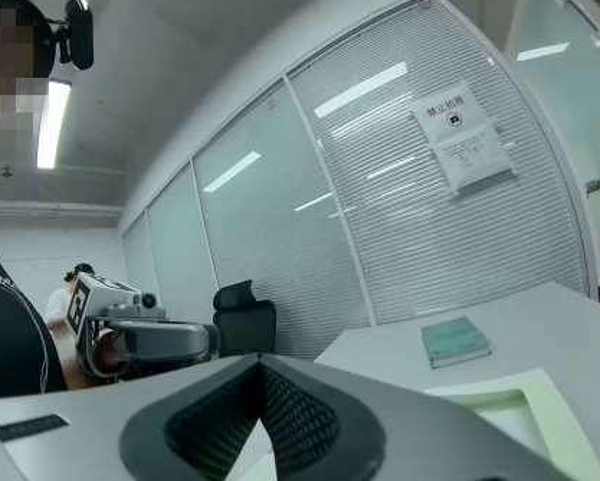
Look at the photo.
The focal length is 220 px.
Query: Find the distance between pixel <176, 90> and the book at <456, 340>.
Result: 126.3 in
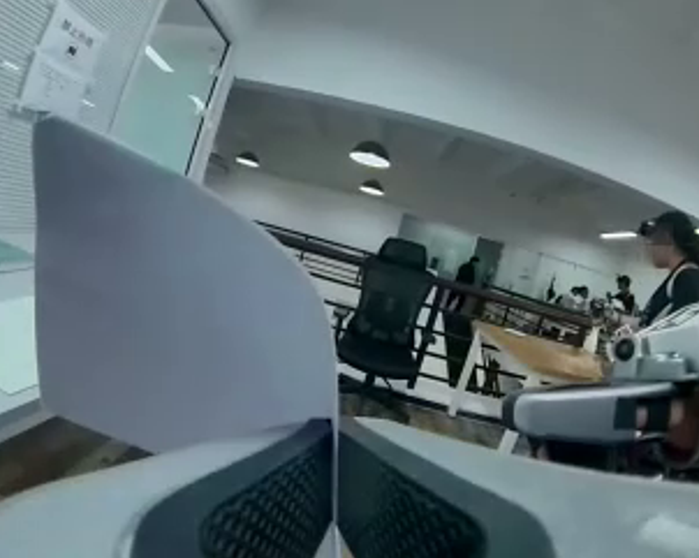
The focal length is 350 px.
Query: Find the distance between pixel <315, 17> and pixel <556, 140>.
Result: 88.3 in
